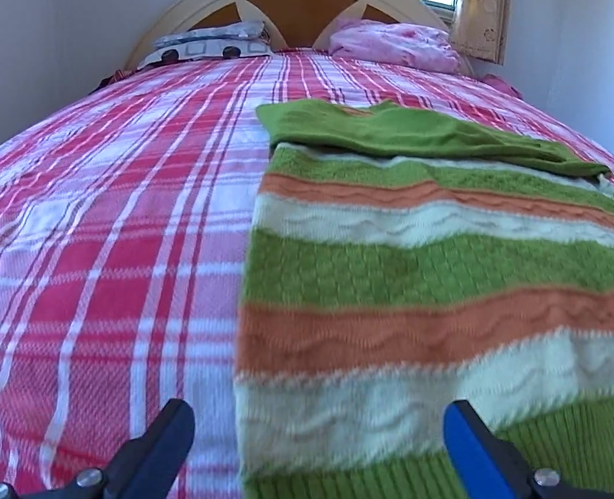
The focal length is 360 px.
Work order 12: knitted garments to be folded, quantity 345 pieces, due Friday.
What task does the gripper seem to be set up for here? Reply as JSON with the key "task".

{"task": "folding or handling a striped knitted garment"}

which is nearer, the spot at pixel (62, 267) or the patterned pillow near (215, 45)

The spot at pixel (62, 267).

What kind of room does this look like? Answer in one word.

Bedroom

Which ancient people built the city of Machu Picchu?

Machu Picchu was built by the Inca.

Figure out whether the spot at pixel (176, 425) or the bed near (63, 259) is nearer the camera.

The spot at pixel (176, 425).

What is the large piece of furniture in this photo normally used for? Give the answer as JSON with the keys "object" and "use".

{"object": "bed", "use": "sleeping or resting"}

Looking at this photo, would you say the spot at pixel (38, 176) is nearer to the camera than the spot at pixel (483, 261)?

No.

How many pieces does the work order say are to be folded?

345 pieces

